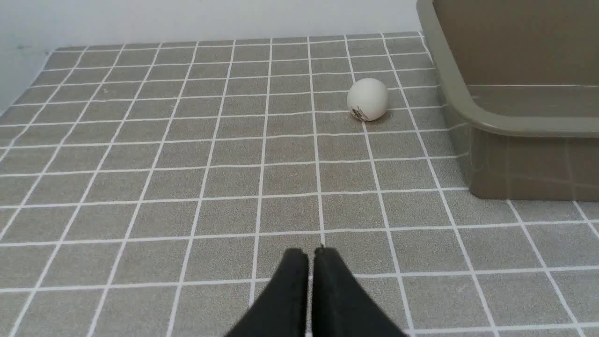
(1) The box vs the ball, which is nearer the lens?
Solution: box
(2) Could you estimate how far the cloth is from the camera, in millimetres? Just the number.
Solution: 348
(3) Judging from the image, how far is the cloth at (187,178) from the box at (514,159), in millimetres? Just the number.
Solution: 246
(4) How wide must the gripper open to fit around the ball, in millimetres? Just the number.
Solution: 40
